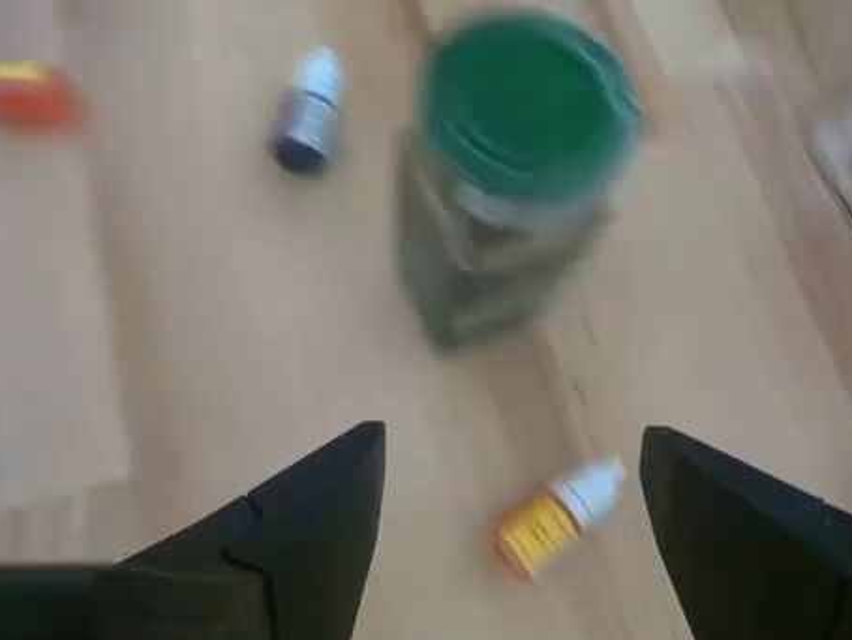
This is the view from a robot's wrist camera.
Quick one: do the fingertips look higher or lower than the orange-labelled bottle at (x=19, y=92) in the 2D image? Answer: lower
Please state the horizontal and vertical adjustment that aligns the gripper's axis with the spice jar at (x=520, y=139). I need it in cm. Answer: left 0.1 cm, up 5.1 cm
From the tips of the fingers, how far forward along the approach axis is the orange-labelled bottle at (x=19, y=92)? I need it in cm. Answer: about 12.6 cm
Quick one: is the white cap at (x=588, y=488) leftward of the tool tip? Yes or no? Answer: no
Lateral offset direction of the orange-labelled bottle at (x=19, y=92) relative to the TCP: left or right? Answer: left
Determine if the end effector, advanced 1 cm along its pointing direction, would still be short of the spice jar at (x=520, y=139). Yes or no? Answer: yes
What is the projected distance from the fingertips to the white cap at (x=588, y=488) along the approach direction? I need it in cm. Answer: about 6.8 cm
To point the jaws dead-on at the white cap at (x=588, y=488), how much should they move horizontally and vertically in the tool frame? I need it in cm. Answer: right 2.7 cm, down 5.5 cm
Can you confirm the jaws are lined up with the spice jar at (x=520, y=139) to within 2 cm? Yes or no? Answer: no
